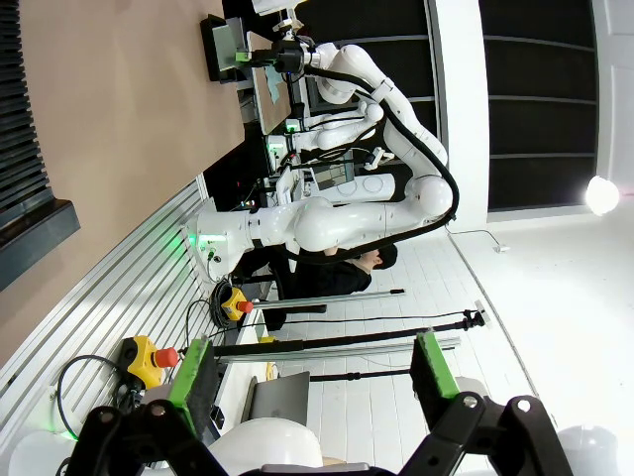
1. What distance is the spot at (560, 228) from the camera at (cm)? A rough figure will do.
473 cm
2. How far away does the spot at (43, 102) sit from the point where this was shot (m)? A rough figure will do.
0.28 m
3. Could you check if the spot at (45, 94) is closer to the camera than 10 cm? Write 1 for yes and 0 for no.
0
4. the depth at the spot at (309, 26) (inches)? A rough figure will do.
164 in
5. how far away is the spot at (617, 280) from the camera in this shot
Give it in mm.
3375 mm
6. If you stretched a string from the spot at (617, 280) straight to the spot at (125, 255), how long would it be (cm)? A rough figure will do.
503 cm
